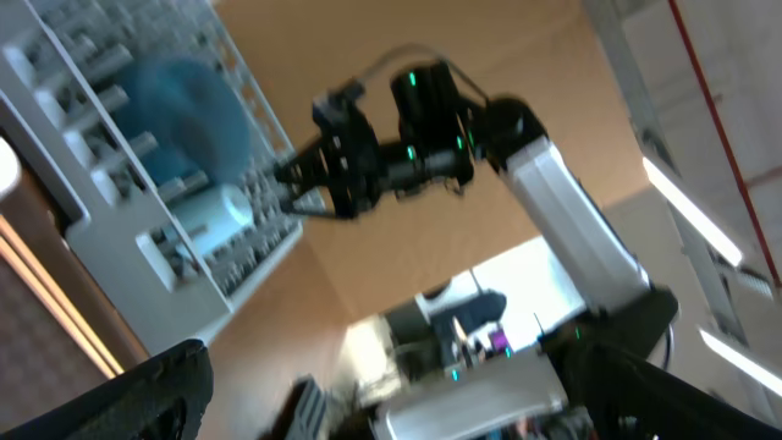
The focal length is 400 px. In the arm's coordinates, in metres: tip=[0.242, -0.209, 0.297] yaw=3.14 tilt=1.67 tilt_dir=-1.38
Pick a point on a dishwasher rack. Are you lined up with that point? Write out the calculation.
Dishwasher rack: at (47, 50)
Going straight down, the gripper lands: below the image
Gap right in the image ≈ -0.245 m
Gap up in the image ≈ 0.284 m
Image right, in the arm's axes = (cos(yaw), sin(yaw)) = (cos(3.14), sin(3.14)) = (-1.000, 0.002)
Image up, in the arm's axes = (-sin(yaw), cos(yaw)) = (-0.002, -1.000)
Move = gap right × image right + gap up × image up = -0.245 × (-1.000, 0.002) + 0.284 × (-0.002, -1.000) = (0.244, -0.284) m
New position = tip + move = (0.242, -0.209) + (0.244, -0.284) = (0.486, -0.493) m
Length of the move = √(0.244² + (-0.284)²) = 0.374 m
Lined up (within 0.02 m)? 0.374 ≥ 0.02, so no
